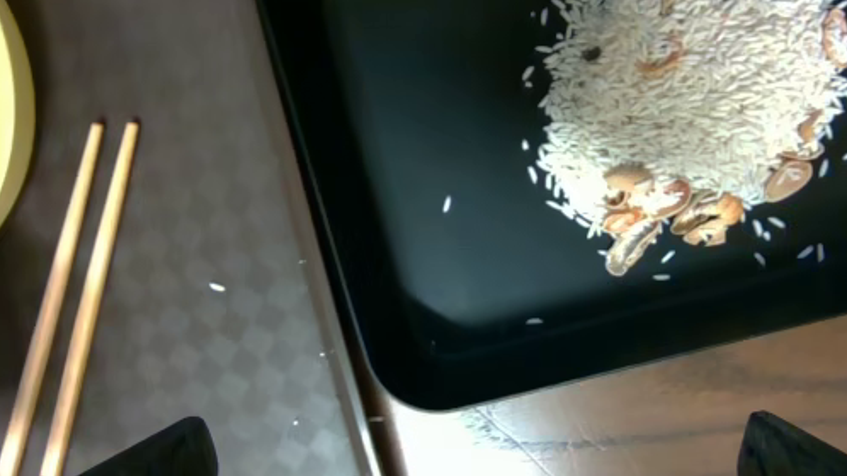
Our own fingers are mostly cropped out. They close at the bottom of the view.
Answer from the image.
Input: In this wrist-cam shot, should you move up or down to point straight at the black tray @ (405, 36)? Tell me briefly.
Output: Go up.
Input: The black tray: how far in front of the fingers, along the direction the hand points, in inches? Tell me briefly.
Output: Approx. 6.7 inches.
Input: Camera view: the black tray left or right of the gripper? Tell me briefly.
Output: From what I can see, left.
